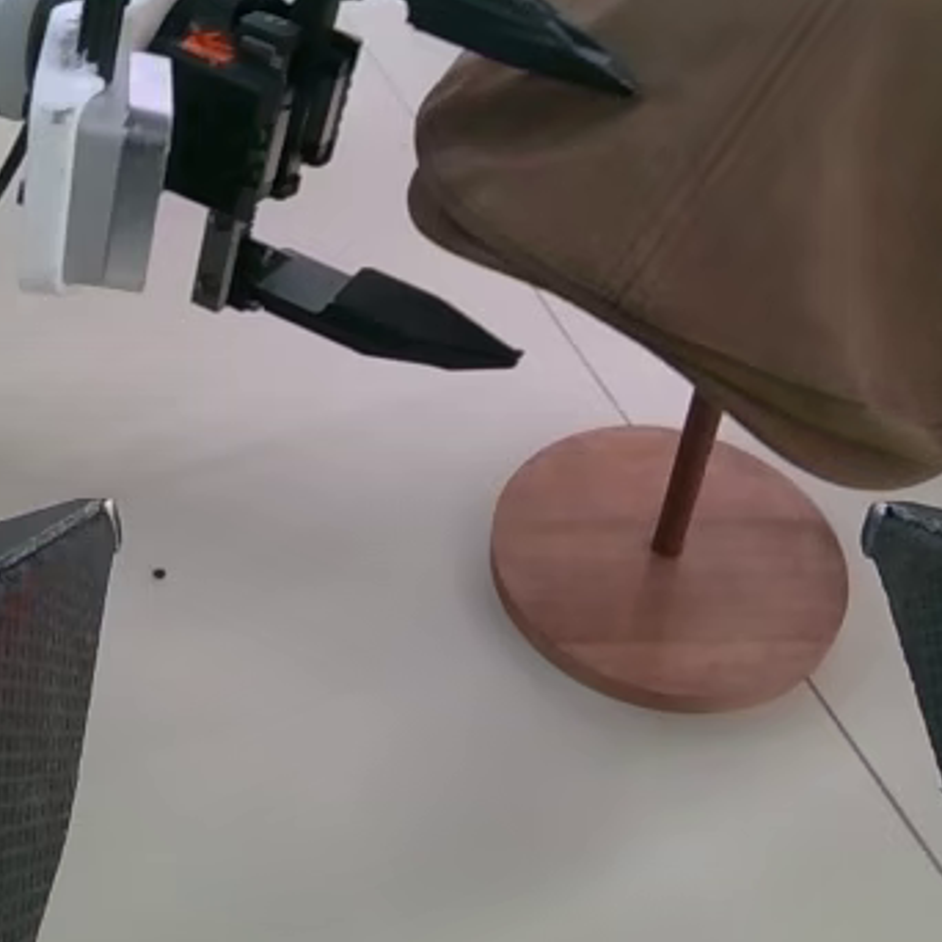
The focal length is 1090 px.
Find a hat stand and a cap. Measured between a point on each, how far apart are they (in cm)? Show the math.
Hat stand: at (673, 579), depth ≈ 41.9 cm
Cap: at (849, 150), depth ≈ 26.2 cm
Difference across the image ≈ 12.2 cm
Depth difference = 41.9 − 26.2 = 15.7 cm
Straight-line distance = √(difference across the image² + depth difference²) = √(12.2² + 15.7²) = 19.9 cm
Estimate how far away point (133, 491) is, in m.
0.463
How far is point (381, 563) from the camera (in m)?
0.437
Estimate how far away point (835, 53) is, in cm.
26.0
